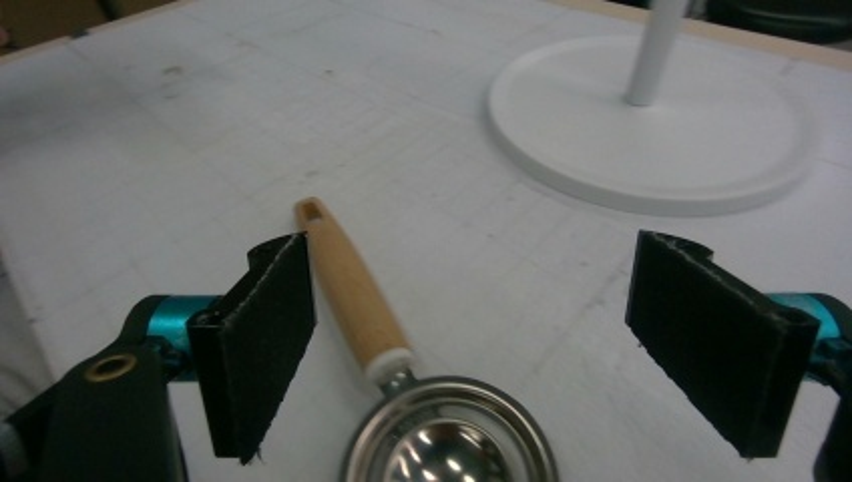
To grasp the handle at pixel (x=368, y=324), the gripper must open about 2.2 centimeters.
